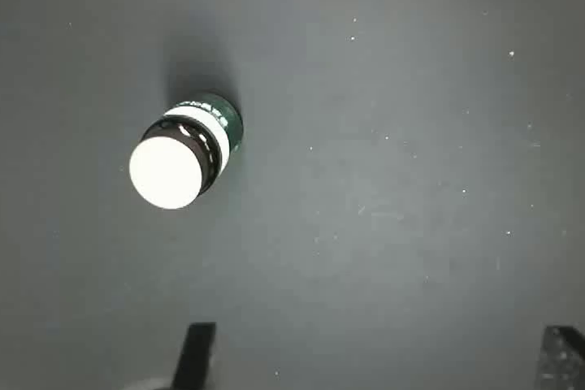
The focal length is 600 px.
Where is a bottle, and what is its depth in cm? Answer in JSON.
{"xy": [189, 143], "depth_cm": 42.5}
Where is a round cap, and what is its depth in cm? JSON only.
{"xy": [164, 163], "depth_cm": 43.0}
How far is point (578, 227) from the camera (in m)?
0.521
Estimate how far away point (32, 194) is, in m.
0.599
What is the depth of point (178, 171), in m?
0.431
